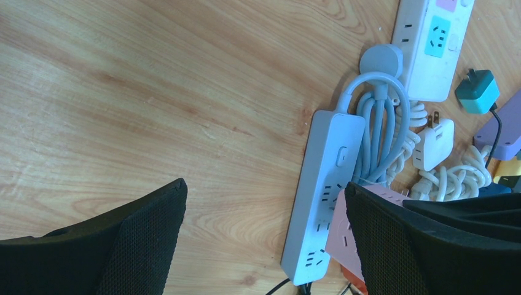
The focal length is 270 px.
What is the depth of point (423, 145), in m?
0.33
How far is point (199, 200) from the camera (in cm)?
21.3
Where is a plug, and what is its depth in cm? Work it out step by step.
Position in the image: (476, 90)
Opposite edges: (463, 80), (494, 102)
Size in the image = √((494 - 463)² + (102 - 80)²) = 38 px
True size ≈ 5.0 cm
Depth = focal length × true size / size in the image = 270 × 5.0 / 38 = 35.5 cm
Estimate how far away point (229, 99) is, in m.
0.20
